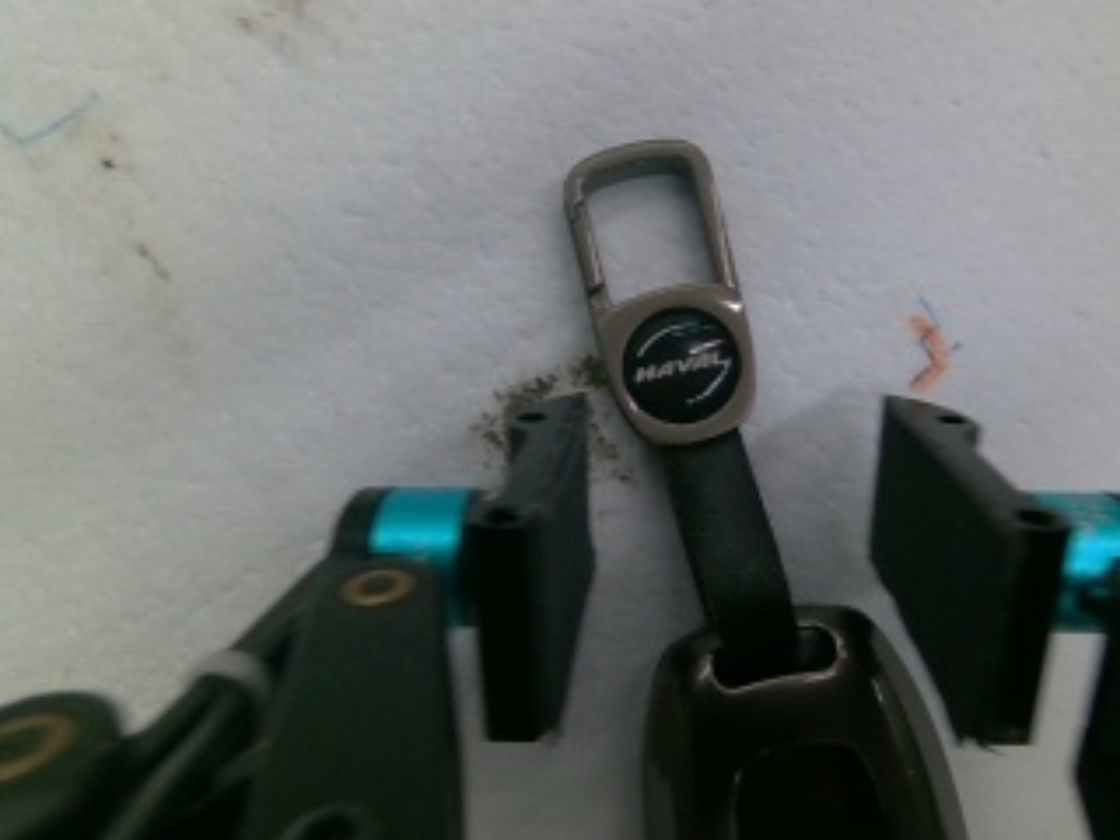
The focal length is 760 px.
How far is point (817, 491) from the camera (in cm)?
11.2
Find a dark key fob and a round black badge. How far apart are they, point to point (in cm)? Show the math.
Dark key fob: at (799, 757), depth ≈ 9.2 cm
Round black badge: at (684, 365), depth ≈ 10.3 cm
Offset across the image ≈ 5.0 cm
Depth offset = 10.3 − 9.2 = 1.1 cm
Total distance = √(offset across the image² + depth offset²) = √(5.0² + 1.1²) = 5.1 cm
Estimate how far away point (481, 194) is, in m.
0.111
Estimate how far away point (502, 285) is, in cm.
11.1
